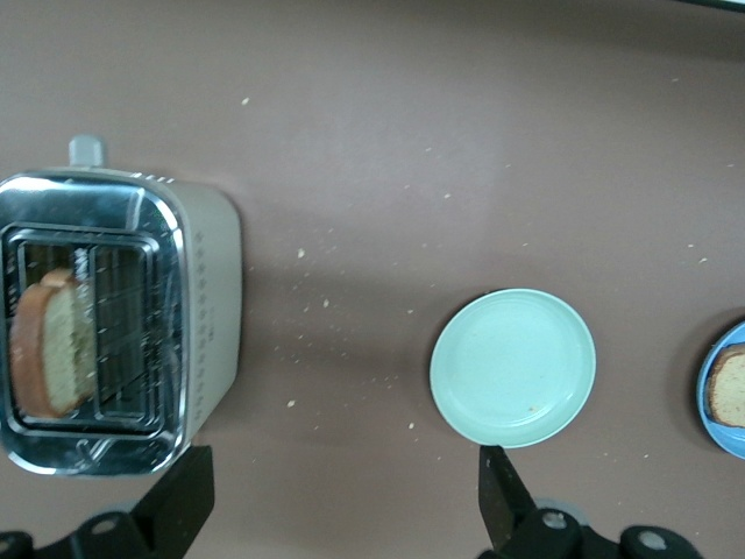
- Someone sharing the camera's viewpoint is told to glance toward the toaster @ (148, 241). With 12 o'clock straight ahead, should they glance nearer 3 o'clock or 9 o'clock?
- 9 o'clock.
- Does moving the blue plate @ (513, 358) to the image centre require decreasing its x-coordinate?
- Yes.
